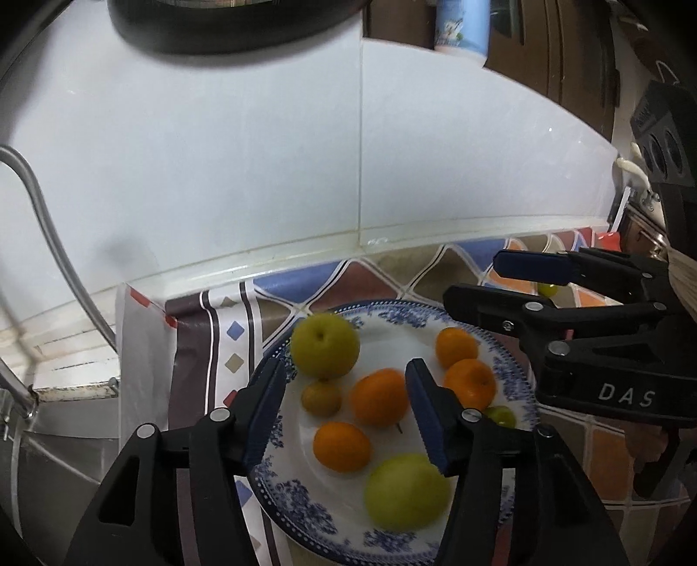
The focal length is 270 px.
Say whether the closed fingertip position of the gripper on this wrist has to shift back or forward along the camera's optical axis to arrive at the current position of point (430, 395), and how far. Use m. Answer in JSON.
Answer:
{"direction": "back", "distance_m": 0.047}

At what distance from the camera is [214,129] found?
15.6cm

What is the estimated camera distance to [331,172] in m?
0.212

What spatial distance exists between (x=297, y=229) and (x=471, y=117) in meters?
0.212

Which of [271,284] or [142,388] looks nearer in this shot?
[142,388]

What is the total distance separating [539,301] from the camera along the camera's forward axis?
8.4 cm

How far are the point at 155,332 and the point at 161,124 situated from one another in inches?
6.62

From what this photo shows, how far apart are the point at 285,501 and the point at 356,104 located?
0.932 feet

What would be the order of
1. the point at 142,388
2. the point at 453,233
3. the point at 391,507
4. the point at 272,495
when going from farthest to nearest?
the point at 453,233, the point at 142,388, the point at 272,495, the point at 391,507

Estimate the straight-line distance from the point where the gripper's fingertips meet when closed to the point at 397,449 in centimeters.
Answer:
7.8

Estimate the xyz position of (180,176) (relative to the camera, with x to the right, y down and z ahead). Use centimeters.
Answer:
(-13.2, -9.5, 16.9)

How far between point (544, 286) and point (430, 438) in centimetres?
29.7

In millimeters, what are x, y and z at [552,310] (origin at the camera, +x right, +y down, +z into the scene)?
(73, 5, 74)

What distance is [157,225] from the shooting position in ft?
0.607

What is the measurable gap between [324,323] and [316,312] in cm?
7.3

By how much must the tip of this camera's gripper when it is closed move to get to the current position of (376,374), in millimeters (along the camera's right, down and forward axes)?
(19, 15, 32)

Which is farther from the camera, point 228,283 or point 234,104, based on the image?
point 228,283

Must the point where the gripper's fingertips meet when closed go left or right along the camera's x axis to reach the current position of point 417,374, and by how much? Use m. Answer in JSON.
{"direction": "right", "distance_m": 0.028}

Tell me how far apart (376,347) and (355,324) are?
0.089 ft

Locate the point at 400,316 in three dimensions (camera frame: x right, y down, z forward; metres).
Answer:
(0.050, 0.018, 0.236)

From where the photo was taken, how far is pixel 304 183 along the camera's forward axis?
21.1cm

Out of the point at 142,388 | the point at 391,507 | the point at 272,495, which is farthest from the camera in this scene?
the point at 142,388

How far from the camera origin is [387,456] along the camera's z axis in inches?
5.91

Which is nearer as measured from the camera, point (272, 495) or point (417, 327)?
point (272, 495)

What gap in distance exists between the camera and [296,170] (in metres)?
0.201

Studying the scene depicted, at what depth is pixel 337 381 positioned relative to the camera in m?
0.192

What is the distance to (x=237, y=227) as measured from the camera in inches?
8.48
